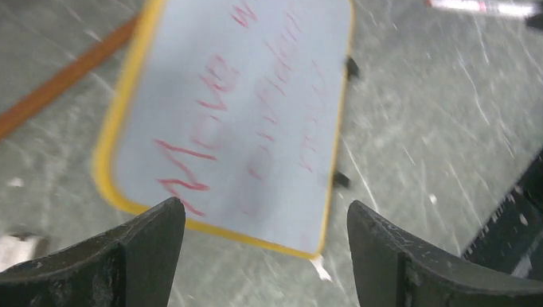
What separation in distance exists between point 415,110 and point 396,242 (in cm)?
43.2

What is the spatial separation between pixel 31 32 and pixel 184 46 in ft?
1.160

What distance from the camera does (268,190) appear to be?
29.0 cm

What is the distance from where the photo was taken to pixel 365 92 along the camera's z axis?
0.478m

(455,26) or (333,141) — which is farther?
(455,26)

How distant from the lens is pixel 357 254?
4.93 inches

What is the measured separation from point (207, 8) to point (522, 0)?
0.595 meters

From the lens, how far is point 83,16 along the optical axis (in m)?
0.459

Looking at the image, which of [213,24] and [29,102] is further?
[29,102]

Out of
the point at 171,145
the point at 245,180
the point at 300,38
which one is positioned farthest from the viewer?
the point at 300,38

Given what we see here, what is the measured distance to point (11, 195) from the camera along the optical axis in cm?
38.5

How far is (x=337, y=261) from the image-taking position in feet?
1.335

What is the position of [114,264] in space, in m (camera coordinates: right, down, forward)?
(-0.039, 0.028, 0.085)

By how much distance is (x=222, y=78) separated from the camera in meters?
0.242

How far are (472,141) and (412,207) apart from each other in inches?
5.50

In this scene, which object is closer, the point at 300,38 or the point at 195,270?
the point at 300,38

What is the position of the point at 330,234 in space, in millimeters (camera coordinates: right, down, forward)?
(73, 99, 415)

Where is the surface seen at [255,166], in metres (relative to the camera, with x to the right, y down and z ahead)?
(-0.012, 0.011, 0.274)

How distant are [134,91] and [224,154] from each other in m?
0.079

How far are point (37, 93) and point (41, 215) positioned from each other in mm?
143

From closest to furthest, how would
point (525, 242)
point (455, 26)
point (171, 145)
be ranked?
point (171, 145), point (525, 242), point (455, 26)

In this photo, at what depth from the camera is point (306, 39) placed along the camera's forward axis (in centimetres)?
35.2

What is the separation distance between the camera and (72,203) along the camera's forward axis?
39.0cm
